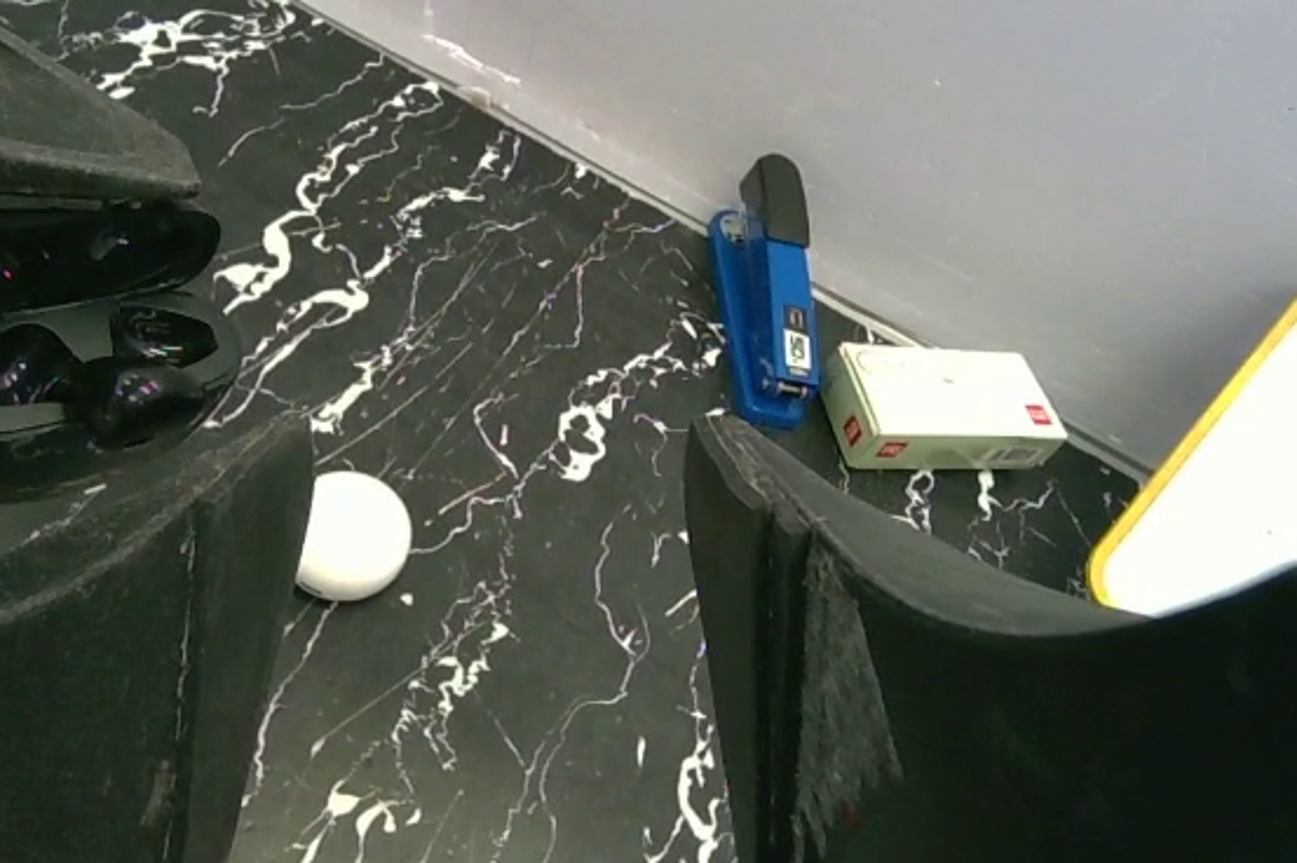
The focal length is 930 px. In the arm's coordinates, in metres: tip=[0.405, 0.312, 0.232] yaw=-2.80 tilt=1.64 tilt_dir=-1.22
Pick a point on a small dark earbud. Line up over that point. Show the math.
Small dark earbud: pixel (127, 402)
Spot straight below the gripper: (351, 813)
Offset right in the picture ≈ -0.057 m
Offset up in the picture ≈ -0.004 m
Picture right, in the arm's axes = (cos(yaw), sin(yaw)) = (cos(-2.80), sin(-2.80)) = (-0.942, -0.335)
Picture up, in the arm's axes = (-sin(yaw), cos(yaw)) = (0.335, -0.942)
Move = offset right × picture right + offset up × picture up = -0.057 × (-0.942, -0.335) + (-0.004) × (0.335, -0.942) = (0.052, 0.023) m
Goal = tip + move = (0.405, 0.312) + (0.052, 0.023) = (0.457, 0.335) m
Length of the move = √(0.052² + 0.023²) = 0.057 m
Lined up before moving (within 0.02 m)? 0.057 ≥ 0.02, so no
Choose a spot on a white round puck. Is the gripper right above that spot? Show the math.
White round puck: pixel (355, 547)
Spot straight below the gripper: (351, 813)
Offset right in the picture ≈ -0.011 m
Offset up in the picture ≈ 0.082 m
Picture right, in the arm's axes = (cos(yaw), sin(yaw)) = (cos(-2.80), sin(-2.80)) = (-0.942, -0.335)
Picture up, in the arm's axes = (-sin(yaw), cos(yaw)) = (0.335, -0.942)
Move = offset right × picture right + offset up × picture up = -0.011 × (-0.942, -0.335) + 0.082 × (0.335, -0.942) = (0.038, -0.074) m
Goal = tip + move = (0.405, 0.312) + (0.038, -0.074) = (0.443, 0.238) m
Length of the move = √(0.038² + (-0.074)²) = 0.083 m
Lined up (within 0.02 m)? 0.083 ≥ 0.02, so no
